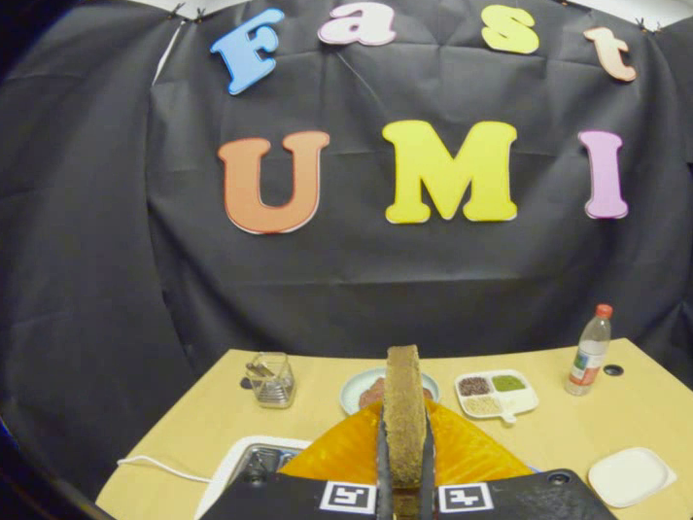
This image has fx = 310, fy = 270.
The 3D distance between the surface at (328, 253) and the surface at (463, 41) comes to 81.5 cm.
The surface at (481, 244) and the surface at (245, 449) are 74.5 cm apart.
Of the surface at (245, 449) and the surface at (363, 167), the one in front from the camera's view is the surface at (245, 449).
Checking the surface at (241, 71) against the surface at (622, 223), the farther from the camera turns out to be the surface at (241, 71).
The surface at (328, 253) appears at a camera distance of 83.4 cm.
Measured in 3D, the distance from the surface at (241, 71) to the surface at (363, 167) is 57.1 cm.
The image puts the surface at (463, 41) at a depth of 64.1 cm.
